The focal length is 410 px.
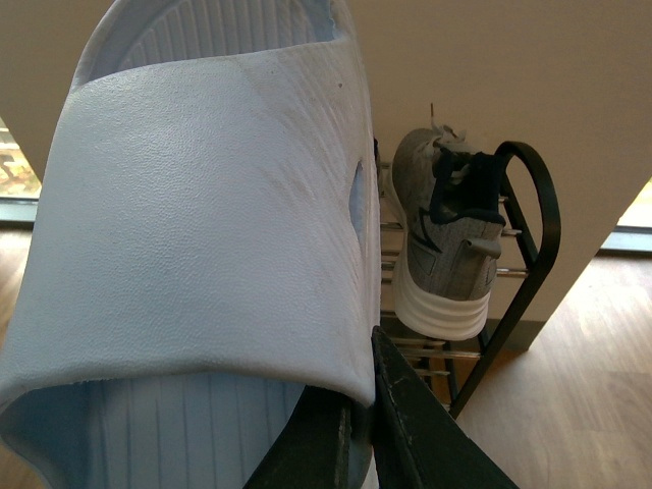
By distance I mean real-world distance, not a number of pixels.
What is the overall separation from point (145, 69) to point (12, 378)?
0.065 meters

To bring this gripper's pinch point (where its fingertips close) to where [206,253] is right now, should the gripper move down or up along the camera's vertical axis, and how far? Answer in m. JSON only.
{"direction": "up", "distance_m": 0.022}

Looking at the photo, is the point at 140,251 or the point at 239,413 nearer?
the point at 140,251

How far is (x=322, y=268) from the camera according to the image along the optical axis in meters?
0.073

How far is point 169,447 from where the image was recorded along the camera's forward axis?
11.8cm

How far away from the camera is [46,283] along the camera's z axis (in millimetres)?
72

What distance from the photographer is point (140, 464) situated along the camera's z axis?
11.6cm

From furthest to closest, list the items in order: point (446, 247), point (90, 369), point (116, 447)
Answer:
point (446, 247) → point (116, 447) → point (90, 369)

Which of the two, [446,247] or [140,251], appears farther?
[446,247]

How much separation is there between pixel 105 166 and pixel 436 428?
77 millimetres

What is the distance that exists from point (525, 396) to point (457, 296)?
2.206 feet

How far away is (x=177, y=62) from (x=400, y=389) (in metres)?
0.080

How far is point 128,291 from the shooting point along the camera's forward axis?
6.5 centimetres

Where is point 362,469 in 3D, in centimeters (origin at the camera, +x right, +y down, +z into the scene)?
(0.7, 4.4, 8.1)

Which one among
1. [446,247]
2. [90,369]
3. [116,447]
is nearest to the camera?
[90,369]

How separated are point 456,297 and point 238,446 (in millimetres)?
225

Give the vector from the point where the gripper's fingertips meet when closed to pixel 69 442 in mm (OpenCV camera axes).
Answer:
(-74, 27, 3)

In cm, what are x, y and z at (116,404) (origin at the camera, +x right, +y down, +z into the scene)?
(-6.1, 4.5, 11.6)

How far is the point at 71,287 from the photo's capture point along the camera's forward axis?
69 millimetres

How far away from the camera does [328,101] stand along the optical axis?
0.296 feet

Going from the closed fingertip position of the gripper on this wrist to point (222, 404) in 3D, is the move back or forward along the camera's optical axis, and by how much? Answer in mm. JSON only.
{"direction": "forward", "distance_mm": 22}

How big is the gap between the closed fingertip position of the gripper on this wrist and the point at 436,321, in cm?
23.9

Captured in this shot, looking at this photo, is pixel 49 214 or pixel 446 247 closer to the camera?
pixel 49 214

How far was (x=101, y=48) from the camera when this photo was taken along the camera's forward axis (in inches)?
4.37

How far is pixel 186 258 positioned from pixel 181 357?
0.053 ft

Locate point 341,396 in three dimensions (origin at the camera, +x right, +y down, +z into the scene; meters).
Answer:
(0.003, 0.025, 0.070)

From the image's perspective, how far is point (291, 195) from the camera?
0.076m
